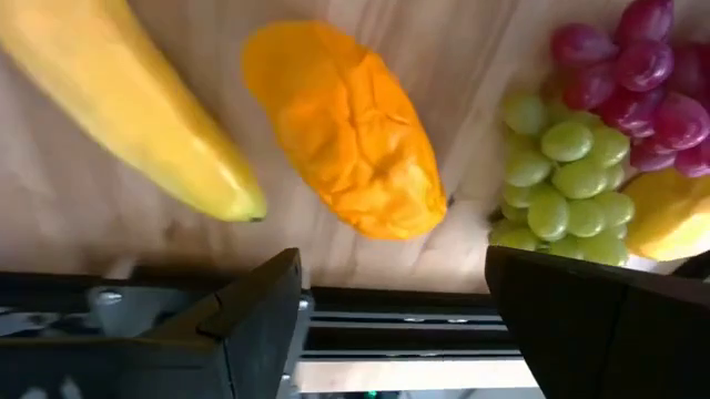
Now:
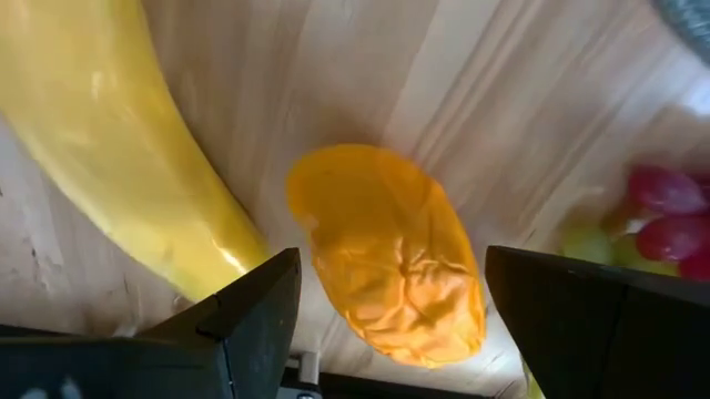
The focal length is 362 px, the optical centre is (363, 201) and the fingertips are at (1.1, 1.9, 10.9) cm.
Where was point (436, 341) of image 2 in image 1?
[395, 200]
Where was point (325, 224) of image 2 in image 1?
[278, 90]
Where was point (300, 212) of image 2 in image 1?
[255, 86]
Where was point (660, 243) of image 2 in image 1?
[581, 92]
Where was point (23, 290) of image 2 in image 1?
[23, 234]
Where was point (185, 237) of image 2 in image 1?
[159, 127]
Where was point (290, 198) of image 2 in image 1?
[246, 78]
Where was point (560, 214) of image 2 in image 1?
[498, 93]
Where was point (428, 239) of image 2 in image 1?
[371, 92]
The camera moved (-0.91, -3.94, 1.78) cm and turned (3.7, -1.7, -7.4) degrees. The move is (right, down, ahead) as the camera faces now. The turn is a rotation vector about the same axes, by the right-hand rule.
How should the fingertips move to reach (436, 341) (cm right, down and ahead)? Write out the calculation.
In image 1: (395, 200)
Lens distortion: small
Without the rotation = (395, 200) rotated by (-3.7, 1.7, 7.4) degrees = (404, 228)
Parallax in y = 228 - 341 = -113 px
Pixels from centre = 228 - 201 = 27 px
Depth = (focal length * move down - pixels from centre * move ahead) / parallax = (362 * (-3.94) - 27 * 1.78) / (-113) = (-1426.28 - 48.06) / (-113) = -1474.34 / (-113) = 13.0 cm
Right of the camera = (x - centre x) * depth / focal length = (436 - 363) * 13.0 / 362 = 2.6 cm
Down from the camera = (y - centre y) * depth / focal length = (341 - 201) * 13.0 / 362 = 5.0 cm
Offset = (right, down, depth) - fingertips = (2.6, 5.0, 13.0) - (1.1, 1.9, 10.9) = (1.5, 3.1, 2.1) cm
Is that point where the fingertips would close? no
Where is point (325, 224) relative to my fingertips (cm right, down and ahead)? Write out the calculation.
In image 1: (278, 90)
Lens distortion: small
Without the rotation = (278, 90) rotated by (-3.7, 1.7, 7.4) degrees = (304, 107)
Parallax in y = 107 - 224 = -117 px
Pixels from centre = 107 - 201 = -94 px
Depth = (focal length * move down - pixels from centre * move ahead) / parallax = (362 * (-3.94) - (-94) * 1.78) / (-117) = (-1426.28 - (-167.32)) / (-117) = -1258.96 / (-117) = 10.8 cm
Right of the camera = (x - centre x) * depth / focal length = (325 - 363) * 10.8 / 362 = -1.1 cm
Down from the camera = (y - centre y) * depth / focal length = (224 - 201) * 10.8 / 362 = 0.7 cm
Offset = (right, down, depth) - fingertips = (-1.1, 0.7, 10.8) - (1.1, 1.9, 10.9) = (-2.2, -1.2, -0.1) cm
Is that point where the fingertips would close? maybe
